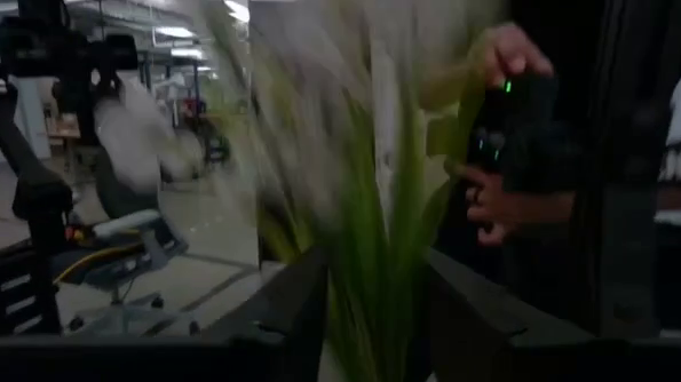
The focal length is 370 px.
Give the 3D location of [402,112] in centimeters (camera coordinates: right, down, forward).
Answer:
(1.7, -2.2, 10.3)

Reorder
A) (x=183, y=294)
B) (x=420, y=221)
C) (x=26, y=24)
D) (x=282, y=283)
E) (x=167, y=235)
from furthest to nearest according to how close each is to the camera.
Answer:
(x=183, y=294) → (x=167, y=235) → (x=26, y=24) → (x=420, y=221) → (x=282, y=283)

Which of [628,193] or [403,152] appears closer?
[403,152]

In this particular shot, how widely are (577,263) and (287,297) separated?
6.06 inches

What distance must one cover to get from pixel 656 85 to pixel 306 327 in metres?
0.170

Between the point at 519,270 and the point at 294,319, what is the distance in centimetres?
43.0

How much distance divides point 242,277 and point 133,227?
117.7 cm

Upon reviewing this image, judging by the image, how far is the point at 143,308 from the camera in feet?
6.318

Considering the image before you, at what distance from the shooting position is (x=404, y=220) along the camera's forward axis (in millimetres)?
100

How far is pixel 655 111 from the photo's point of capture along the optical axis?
0.149 meters

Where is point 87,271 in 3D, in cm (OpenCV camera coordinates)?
(-98.5, 31.4, 142.5)

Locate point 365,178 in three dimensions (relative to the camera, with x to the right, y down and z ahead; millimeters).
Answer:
(7, -3, 101)

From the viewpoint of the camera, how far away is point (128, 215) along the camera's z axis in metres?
1.508

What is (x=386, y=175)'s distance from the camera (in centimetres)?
10.1

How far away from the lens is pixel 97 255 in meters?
1.418

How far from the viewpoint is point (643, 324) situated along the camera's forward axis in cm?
14.1

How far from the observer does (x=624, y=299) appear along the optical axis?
14.7 centimetres

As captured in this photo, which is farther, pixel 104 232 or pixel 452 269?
pixel 104 232

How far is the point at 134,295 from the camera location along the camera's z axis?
208.0 centimetres

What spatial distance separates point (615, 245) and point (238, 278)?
2.590 meters

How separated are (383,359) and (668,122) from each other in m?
0.151

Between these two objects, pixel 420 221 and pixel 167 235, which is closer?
pixel 420 221

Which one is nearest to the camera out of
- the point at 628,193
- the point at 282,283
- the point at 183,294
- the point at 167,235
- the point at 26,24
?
the point at 282,283
